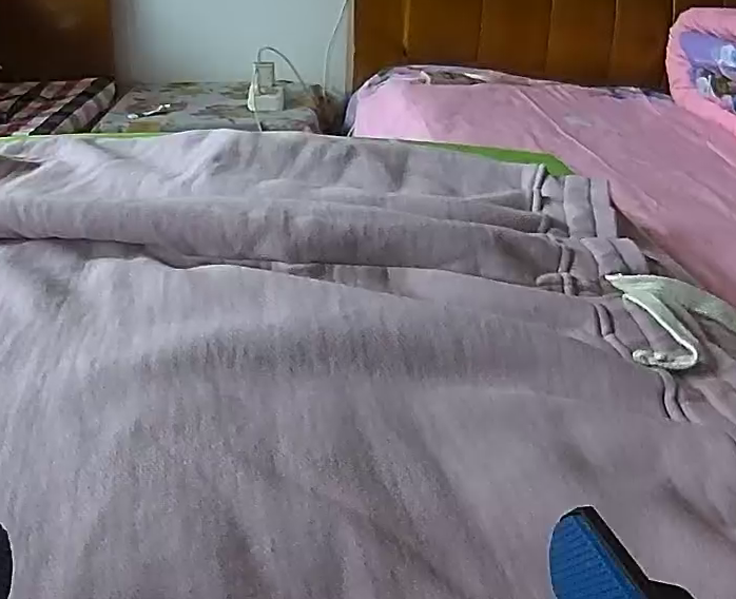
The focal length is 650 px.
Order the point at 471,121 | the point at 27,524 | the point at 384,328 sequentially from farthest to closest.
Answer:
the point at 471,121
the point at 384,328
the point at 27,524

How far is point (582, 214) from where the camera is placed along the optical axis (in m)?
0.427

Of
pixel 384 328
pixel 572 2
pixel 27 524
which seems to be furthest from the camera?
pixel 572 2

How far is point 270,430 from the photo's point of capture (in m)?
0.232

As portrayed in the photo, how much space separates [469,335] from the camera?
0.288m

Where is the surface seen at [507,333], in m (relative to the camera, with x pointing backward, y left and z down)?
(-0.290, -0.064, 0.015)

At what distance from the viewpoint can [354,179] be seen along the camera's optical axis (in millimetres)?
461

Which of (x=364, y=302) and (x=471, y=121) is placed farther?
(x=471, y=121)

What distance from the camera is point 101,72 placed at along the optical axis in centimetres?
154.5

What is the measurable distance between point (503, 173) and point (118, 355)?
34.8 centimetres

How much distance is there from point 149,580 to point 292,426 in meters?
0.082

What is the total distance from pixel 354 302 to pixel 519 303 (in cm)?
8.2

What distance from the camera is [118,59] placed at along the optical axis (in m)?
1.563

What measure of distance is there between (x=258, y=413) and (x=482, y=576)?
0.103m

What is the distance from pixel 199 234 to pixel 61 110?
118.2 cm

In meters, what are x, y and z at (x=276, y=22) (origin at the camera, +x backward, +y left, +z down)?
(-1.564, 0.217, -0.720)

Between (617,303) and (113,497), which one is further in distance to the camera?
(617,303)

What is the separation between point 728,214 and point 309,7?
1.163 m

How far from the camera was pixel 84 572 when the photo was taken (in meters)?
0.170

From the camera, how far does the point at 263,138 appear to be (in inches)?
19.15

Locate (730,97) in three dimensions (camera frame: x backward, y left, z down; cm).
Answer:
(-122.5, -80.9, -44.8)

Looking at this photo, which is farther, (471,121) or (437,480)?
(471,121)

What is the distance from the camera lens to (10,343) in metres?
0.268
